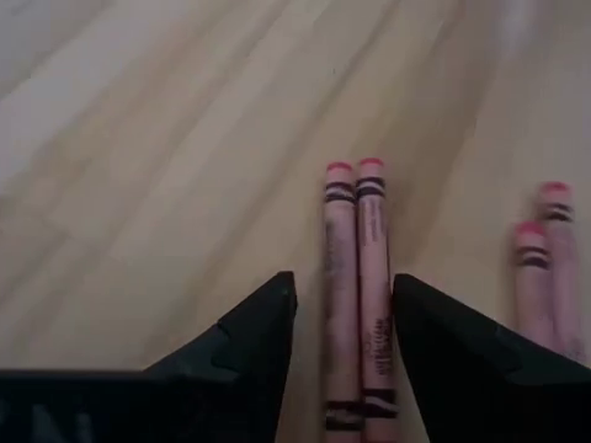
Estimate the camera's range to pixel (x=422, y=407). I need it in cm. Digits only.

8.5

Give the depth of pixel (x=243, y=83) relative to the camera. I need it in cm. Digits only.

14.0

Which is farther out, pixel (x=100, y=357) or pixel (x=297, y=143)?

pixel (x=297, y=143)

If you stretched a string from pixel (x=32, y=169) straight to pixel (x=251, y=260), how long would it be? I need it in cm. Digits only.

7.0

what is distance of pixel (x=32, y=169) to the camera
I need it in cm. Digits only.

11.9

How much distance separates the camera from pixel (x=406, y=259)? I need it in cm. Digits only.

11.7

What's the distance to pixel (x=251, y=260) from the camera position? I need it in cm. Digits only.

11.2

